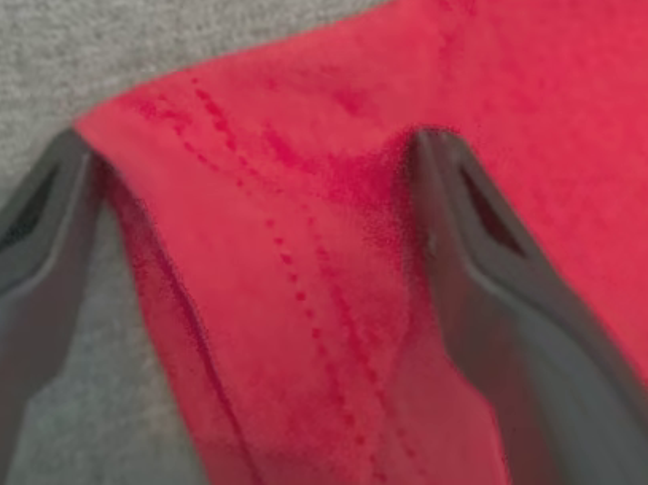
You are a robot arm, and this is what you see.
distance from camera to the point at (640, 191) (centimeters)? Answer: Roughly 10.4 centimetres.
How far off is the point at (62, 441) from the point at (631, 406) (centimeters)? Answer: Roughly 5.8 centimetres.
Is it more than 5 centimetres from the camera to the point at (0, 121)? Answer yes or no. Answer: Yes.
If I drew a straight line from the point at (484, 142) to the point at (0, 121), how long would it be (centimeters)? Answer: Roughly 5.8 centimetres.
